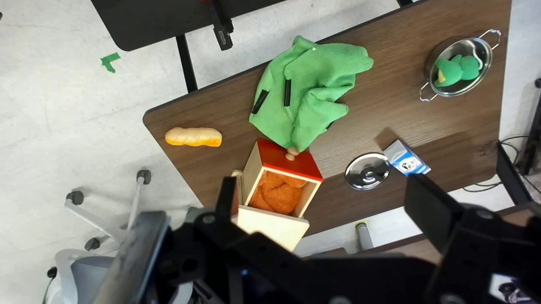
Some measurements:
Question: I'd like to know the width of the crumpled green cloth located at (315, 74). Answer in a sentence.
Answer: Measured across, the crumpled green cloth located at (315, 74) comes to 21.4 cm.

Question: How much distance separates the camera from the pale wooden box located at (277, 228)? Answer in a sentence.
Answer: In this image, the depth of the pale wooden box located at (277, 228) is roughly 59.4 cm.

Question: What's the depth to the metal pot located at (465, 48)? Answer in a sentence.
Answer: The depth of the metal pot located at (465, 48) is 51.0 cm.

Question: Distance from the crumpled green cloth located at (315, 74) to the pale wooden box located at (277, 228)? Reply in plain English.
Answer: Straight-line distance, the pale wooden box located at (277, 228) to the crumpled green cloth located at (315, 74): 29.3 cm.

